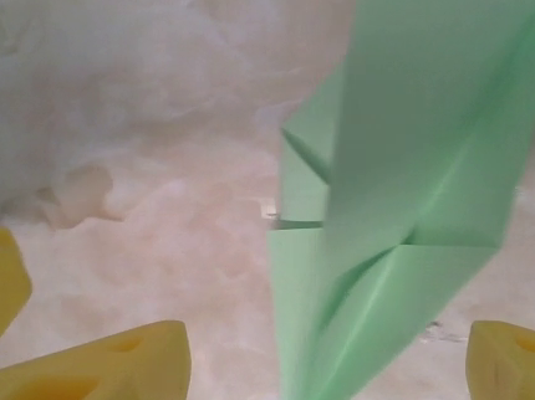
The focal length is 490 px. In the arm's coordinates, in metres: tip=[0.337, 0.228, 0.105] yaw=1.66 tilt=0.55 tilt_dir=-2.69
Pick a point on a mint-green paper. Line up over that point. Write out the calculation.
Mint-green paper: pixel (404, 153)
Going straight down, the gripper lands at: (378, 268)
Offset right in the picture ≈ 0.011 m
Offset up in the picture ≈ 0.042 m
Picture right, in the arm's axes = (cos(yaw), sin(yaw)) = (cos(1.66), sin(1.66)) = (-0.089, 0.996)
Picture up, in the arm's axes = (-sin(yaw), cos(yaw)) = (-0.996, -0.089)
Move = offset right * picture right + offset up * picture up = 0.011 * (-0.089, 0.996) + 0.042 * (-0.996, -0.089) = (-0.043, 0.007) m
Target = tip + move = (0.337, 0.228) + (-0.043, 0.007) = (0.294, 0.235) m
Length of the move = sqrt((-0.043)^2 + 0.007^2) = 0.044 m
Already lined up (within 0.02 m)? 0.044 >= 0.02, so no
